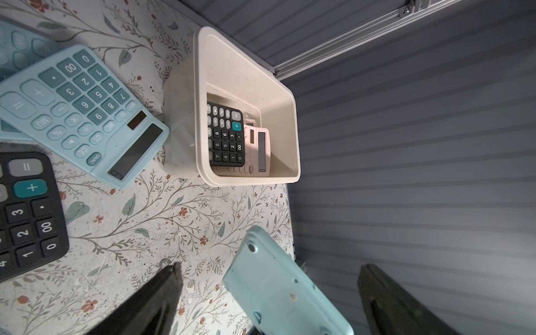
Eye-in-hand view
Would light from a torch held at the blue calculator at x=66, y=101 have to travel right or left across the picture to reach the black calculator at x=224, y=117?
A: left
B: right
B

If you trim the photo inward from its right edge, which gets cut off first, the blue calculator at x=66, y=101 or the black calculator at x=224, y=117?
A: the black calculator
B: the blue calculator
A

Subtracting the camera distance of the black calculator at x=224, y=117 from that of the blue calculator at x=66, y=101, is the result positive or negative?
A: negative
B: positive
A

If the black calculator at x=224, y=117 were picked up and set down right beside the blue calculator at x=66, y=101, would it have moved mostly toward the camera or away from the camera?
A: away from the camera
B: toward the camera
B

